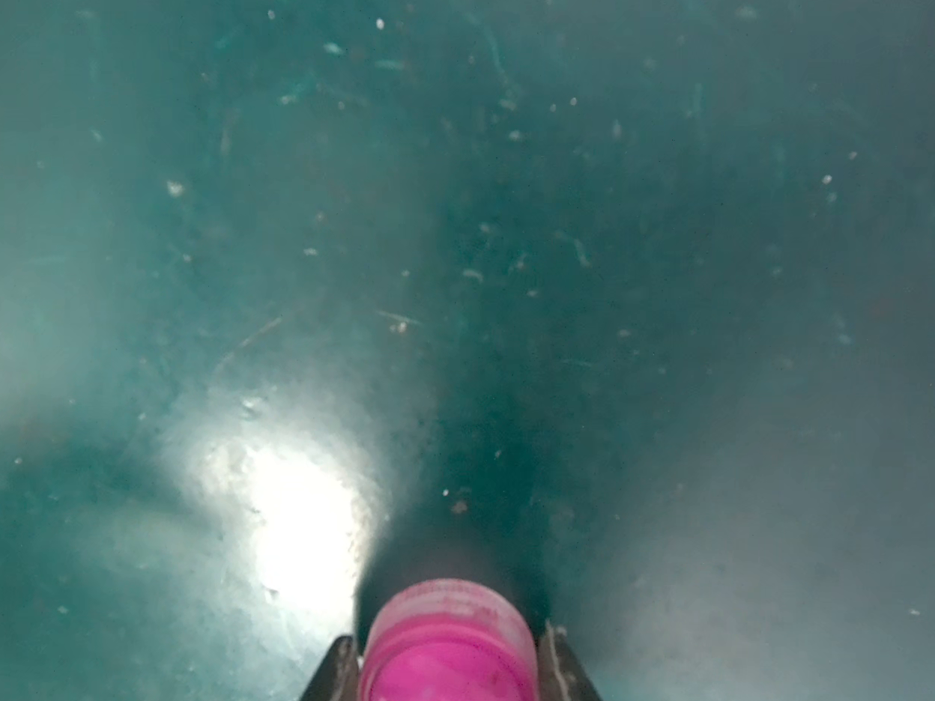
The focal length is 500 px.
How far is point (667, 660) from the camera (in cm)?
9.6
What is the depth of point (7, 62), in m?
0.080
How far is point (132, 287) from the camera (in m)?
0.087
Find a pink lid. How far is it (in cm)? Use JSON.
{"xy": [451, 667], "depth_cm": 8.3}
